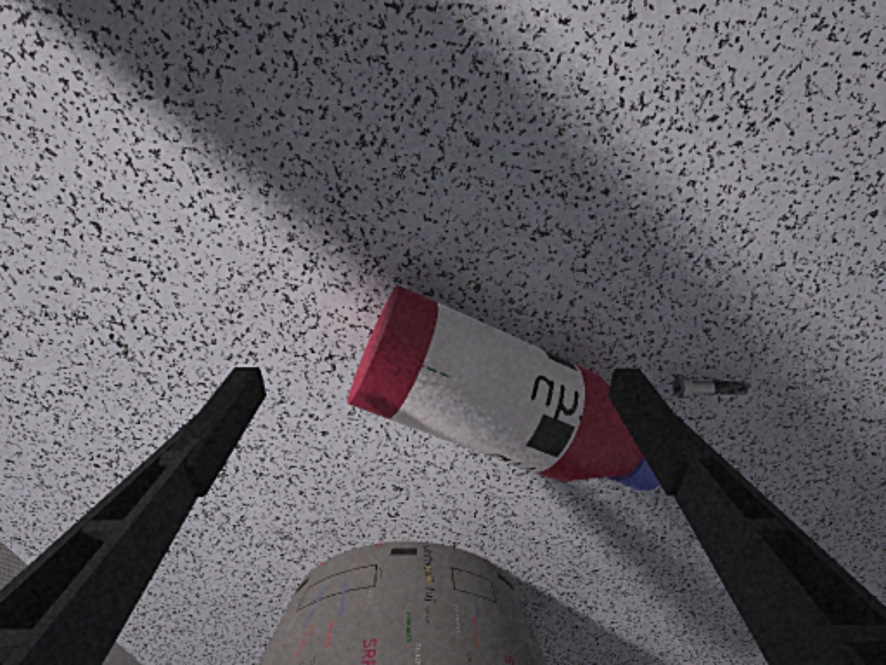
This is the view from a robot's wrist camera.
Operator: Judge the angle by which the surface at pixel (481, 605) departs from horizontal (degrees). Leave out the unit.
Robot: 78
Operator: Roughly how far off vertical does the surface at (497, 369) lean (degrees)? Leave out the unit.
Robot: 40
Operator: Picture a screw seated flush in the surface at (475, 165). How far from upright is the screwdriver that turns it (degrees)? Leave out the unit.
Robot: 0
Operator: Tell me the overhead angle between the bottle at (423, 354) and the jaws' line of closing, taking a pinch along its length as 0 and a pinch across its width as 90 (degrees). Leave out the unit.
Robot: 26
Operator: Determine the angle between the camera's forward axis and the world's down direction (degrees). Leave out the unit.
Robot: 28
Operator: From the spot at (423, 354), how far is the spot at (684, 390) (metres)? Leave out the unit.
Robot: 0.12
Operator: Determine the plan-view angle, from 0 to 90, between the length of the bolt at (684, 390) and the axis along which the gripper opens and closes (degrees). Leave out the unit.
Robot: 1
